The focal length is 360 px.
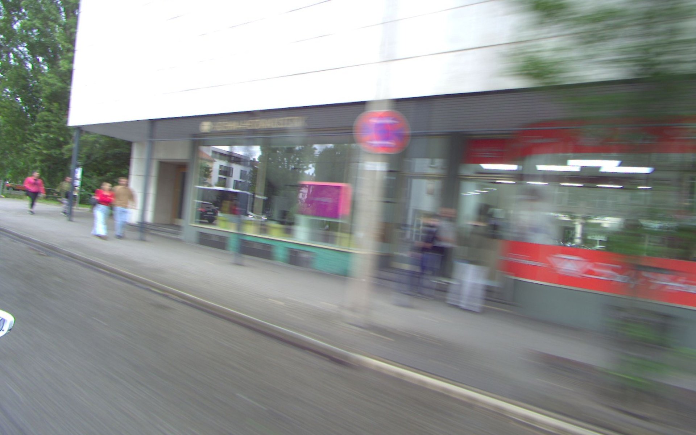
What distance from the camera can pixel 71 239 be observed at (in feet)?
31.7

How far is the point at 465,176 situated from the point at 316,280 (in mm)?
4217

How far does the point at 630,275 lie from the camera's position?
3595 mm

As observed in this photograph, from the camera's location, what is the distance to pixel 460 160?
27.4 feet

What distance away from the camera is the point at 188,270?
7557mm

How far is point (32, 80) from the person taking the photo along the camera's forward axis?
75.9 ft

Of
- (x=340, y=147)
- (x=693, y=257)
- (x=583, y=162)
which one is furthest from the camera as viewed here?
(x=340, y=147)

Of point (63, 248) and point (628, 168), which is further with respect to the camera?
point (63, 248)

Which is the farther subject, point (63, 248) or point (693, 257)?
point (63, 248)

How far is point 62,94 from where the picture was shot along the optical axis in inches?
939

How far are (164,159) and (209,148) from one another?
135 inches

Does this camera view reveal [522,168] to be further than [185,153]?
No

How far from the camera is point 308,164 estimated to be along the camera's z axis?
1082cm

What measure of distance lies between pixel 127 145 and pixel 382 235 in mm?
12820

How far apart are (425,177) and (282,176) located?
7292mm

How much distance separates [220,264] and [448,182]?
582cm

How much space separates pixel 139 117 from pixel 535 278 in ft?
38.5

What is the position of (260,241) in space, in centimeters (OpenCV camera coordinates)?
(-265, 41, 1056)

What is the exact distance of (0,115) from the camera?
2548 cm

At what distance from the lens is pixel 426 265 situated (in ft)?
24.1

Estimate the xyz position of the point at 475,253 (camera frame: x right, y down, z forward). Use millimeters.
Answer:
(2334, 466, 6632)

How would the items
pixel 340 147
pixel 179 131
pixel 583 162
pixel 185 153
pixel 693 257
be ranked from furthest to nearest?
pixel 185 153, pixel 179 131, pixel 340 147, pixel 583 162, pixel 693 257

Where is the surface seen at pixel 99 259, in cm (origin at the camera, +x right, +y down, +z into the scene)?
(-534, 65, 763)
